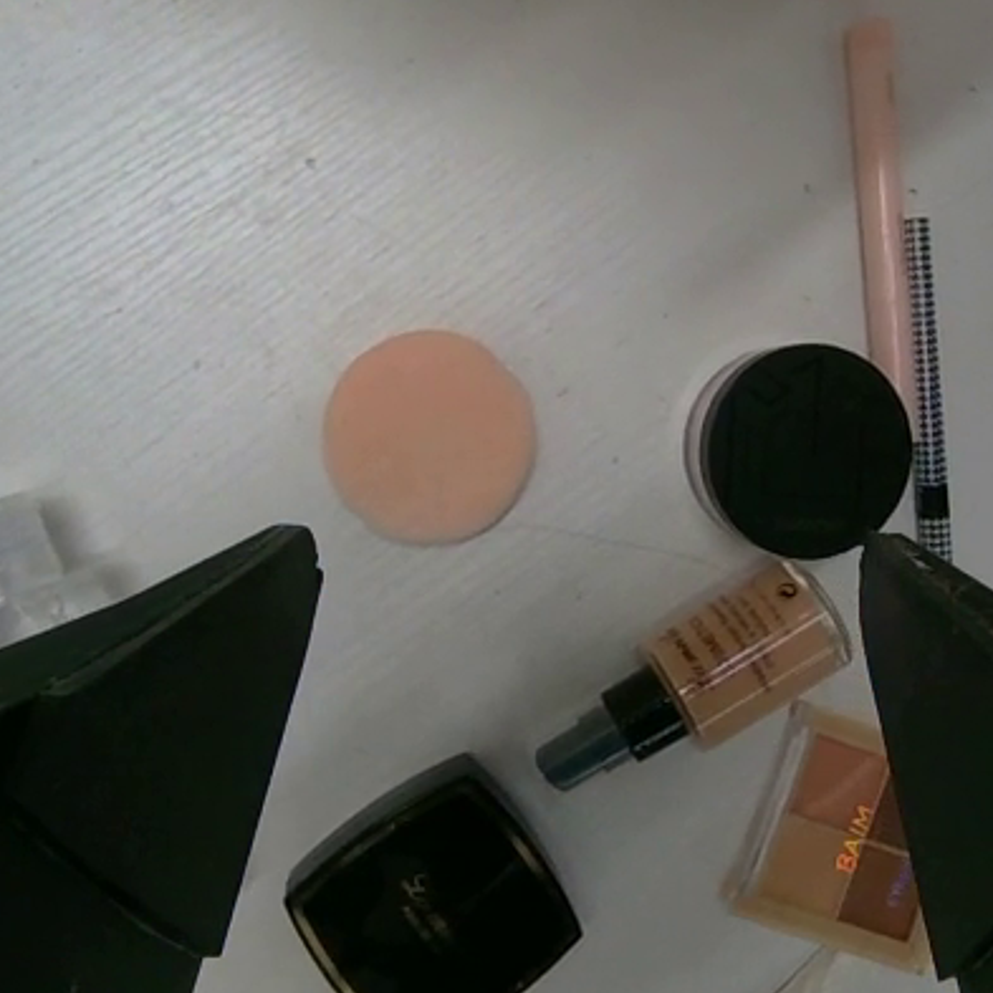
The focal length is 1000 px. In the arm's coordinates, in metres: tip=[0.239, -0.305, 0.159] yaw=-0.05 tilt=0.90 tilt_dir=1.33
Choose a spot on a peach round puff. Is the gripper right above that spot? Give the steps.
Peach round puff: pixel (430, 435)
Where the gripper would land: (488, 498)
Gap right in the image ~ -0.017 m
Gap up in the image ~ 0.018 m
Image right, in the arm's axes = (cos(yaw), sin(yaw)) = (cos(-0.05), sin(-0.05)) = (0.999, -0.050)
Image up, in the arm's axes = (-sin(yaw), cos(yaw)) = (0.050, 0.999)
Move = gap right * image right + gap up * image up = -0.017 * (0.999, -0.050) + 0.018 * (0.050, 0.999) = (-0.016, 0.019) m
Target = tip + move = (0.239, -0.305) + (-0.016, 0.019) = (0.223, -0.286) m
Length of the move = sqrt((-0.016)**2 + 0.019**2) = 0.025 m
Lined up (within 0.02 m)? 0.025 >= 0.02, so no
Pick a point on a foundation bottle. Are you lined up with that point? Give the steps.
Foundation bottle: pixel (713, 668)
Where the gripper would land: (488, 498)
Gap right in the image ~ 0.059 m
Gap up in the image ~ -0.046 m
Image right, in the arm's axes = (cos(yaw), sin(yaw)) = (cos(-0.05), sin(-0.05)) = (0.999, -0.050)
Image up, in the arm's axes = (-sin(yaw), cos(yaw)) = (0.050, 0.999)
Move = gap right * image right + gap up * image up = 0.059 * (0.999, -0.050) + (-0.046) * (0.050, 0.999) = (0.057, -0.049) m
Target = tip + move = (0.239, -0.305) + (0.057, -0.049) = (0.296, -0.354) m
Length of the move = sqrt(0.057**2 + (-0.049)**2) = 0.075 m
Lined up (within 0.02 m)? 0.075 >= 0.02, so no
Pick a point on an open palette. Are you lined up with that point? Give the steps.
Open palette: pixel (837, 824)
Where the gripper would land: (488, 498)
Gap right in the image ~ 0.108 m
Gap up in the image ~ -0.104 m
Image right, in the arm's axes = (cos(yaw), sin(yaw)) = (cos(-0.05), sin(-0.05)) = (0.999, -0.050)
Image up, in the arm's axes = (-sin(yaw), cos(yaw)) = (0.050, 0.999)
Move = gap right * image right + gap up * image up = 0.108 * (0.999, -0.050) + (-0.104) * (0.050, 0.999) = (0.103, -0.109) m
Target = tip + move = (0.239, -0.305) + (0.103, -0.109) = (0.342, -0.414) m
Length of the move = sqrt(0.103**2 + (-0.109)**2) = 0.150 m
Lined up (within 0.02 m)? 0.150 >= 0.02, so no
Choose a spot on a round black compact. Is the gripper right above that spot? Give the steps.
Round black compact: pixel (804, 451)
Where the gripper would land: (488, 498)
Gap right in the image ~ 0.087 m
Gap up in the image ~ 0.014 m
Image right, in the arm's axes = (cos(yaw), sin(yaw)) = (cos(-0.05), sin(-0.05)) = (0.999, -0.050)
Image up, in the arm's axes = (-sin(yaw), cos(yaw)) = (0.050, 0.999)
Move = gap right * image right + gap up * image up = 0.087 * (0.999, -0.050) + 0.014 * (0.050, 0.999) = (0.088, 0.010) m
Target = tip + move = (0.239, -0.305) + (0.088, 0.010) = (0.327, -0.295) m
Length of the move = sqrt(0.088**2 + 0.010**2) = 0.089 m
Lined up (within 0.02 m)? 0.089 >= 0.02, so no
